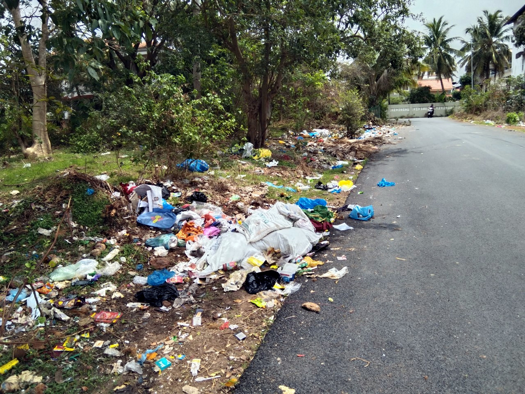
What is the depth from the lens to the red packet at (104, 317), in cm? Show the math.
Edge pixels: (91, 315), (119, 318)
Actual size across the view ≈ 27.6 cm
Apparent size = √((119 - 91)² + (318 - 315)²) = 28 px
Focal length ≈ 370 px
Distance from the camera = focal length · actual size / apparent size = 370 · 27.6 / 28 = 364.7 cm
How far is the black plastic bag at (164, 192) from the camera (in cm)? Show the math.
Edge pixels: (158, 182), (167, 199)
Actual size across the view ≈ 34.9 cm
Apparent size = √((167 - 158)² + (199 - 182)²) = 19 px
Distance from the camera = focal length · actual size / apparent size = 370 · 34.9 / 19 = 679.6 cm
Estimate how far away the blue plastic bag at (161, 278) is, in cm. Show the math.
Edge pixels: (147, 282), (175, 273)
Actual size across the view ≈ 33.8 cm
Apparent size = √((175 - 147)² + (282 - 273)²) = 29 px
Distance from the camera = focal length · actual size / apparent size = 370 · 33.8 / 29 = 431.2 cm
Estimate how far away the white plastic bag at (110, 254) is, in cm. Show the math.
Edge pixels: (104, 261), (118, 248)
Actual size across the view ≈ 24.3 cm
Apparent size = √((118 - 104)² + (261 - 248)²) = 19 px
Distance from the camera = focal length · actual size / apparent size = 370 · 24.3 / 19 = 473.2 cm
